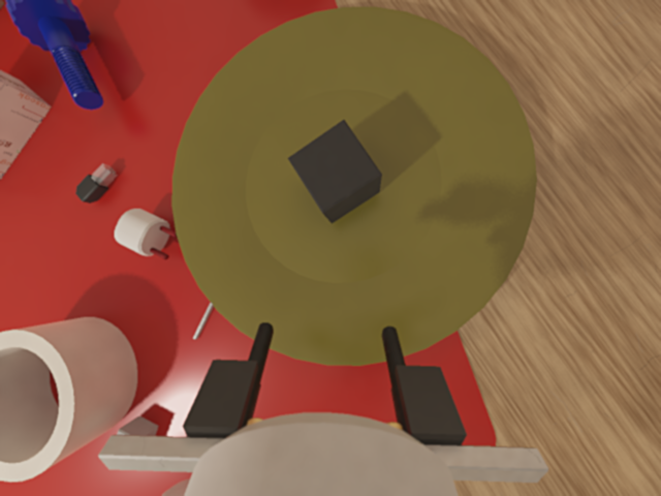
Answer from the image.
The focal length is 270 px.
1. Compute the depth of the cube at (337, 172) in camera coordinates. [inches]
It's roughly 6in from the lens.
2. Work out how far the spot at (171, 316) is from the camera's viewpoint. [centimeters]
The camera is 22cm from the spot at (171, 316).
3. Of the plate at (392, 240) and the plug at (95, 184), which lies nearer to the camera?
The plate.
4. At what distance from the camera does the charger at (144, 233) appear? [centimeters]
About 20cm from the camera.
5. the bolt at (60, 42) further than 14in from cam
no
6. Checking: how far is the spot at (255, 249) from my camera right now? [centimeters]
It's roughly 21cm from the lens.
